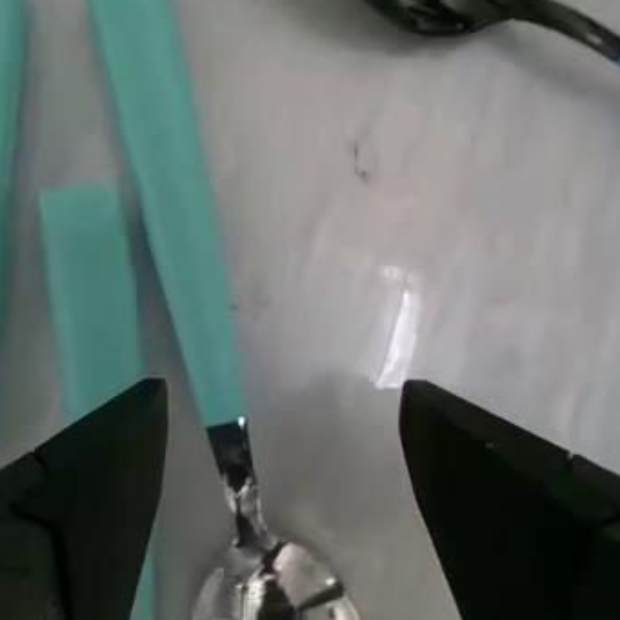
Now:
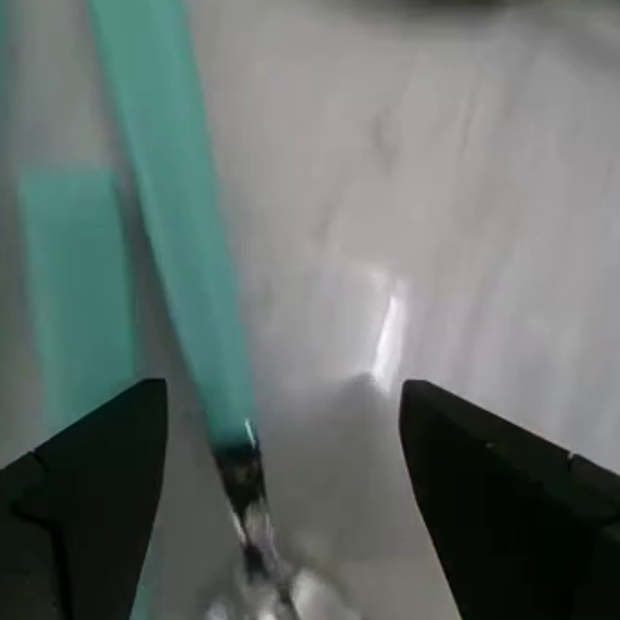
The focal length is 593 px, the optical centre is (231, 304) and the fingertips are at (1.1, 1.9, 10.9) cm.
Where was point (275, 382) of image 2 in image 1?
[270, 375]
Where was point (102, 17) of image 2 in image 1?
[111, 52]
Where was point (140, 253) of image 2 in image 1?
[145, 262]
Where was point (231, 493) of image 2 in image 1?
[226, 471]
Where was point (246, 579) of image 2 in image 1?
[243, 551]
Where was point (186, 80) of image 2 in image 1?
[186, 106]
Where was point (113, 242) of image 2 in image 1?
[120, 253]
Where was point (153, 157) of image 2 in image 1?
[158, 175]
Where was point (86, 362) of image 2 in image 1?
[98, 360]
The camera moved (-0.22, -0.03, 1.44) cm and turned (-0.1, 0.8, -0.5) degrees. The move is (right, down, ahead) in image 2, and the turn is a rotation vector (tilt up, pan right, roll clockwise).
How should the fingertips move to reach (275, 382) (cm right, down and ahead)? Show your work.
In image 1: (270, 375)
Lens distortion: small
With the camera's turn undone = (270, 375) rotated by (0.1, -0.8, 0.5) degrees = (261, 374)
Shift in x = 261 - 275 = -14 px
Pixels from centre = 261 - 231 = 30 px
Depth = (focal length * move right - pixels from centre * move ahead) / shift = (593 * (-0.22) - 30 * 1.44) / (-14) = (-130.46 - 43.2) / (-14) = -173.66 / (-14) = 12.4 cm
Right of the camera = (x - centre x) * depth / focal length = (275 - 231) * 12.4 / 593 = 0.9 cm
Down from the camera = (y - centre y) * depth / focal length = (382 - 304) * 12.4 / 593 = 1.6 cm
Offset = (right, down, depth) - fingertips = (0.9, 1.6, 12.4) - (1.1, 1.9, 10.9) = (-0.2, -0.3, 1.5) cm
Between the fingers? maybe
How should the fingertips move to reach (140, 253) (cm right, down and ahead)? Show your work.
In image 1: (145, 262)
Lens distortion: small
With the camera's turn undone = (145, 262) rotated by (0.1, -0.8, 0.5) degrees = (137, 260)
Shift in y = 260 - 253 = 7 px, too small to triangulate
Estimated depth ~ 12.3 cm
Right of the camera = (x - centre x) * depth / focal length = (140 - 231) * 12.3 / 593 = -1.9 cm
Down from the camera = (y - centre y) * depth / focal length = (253 - 304) * 12.3 / 593 = -1.1 cm
Offset = (right, down, depth) - fingertips = (-1.9, -1.1, 12.3) - (1.1, 1.9, 10.9) = (-3.0, -3.0, 1.4) cm
Between the fingers? no
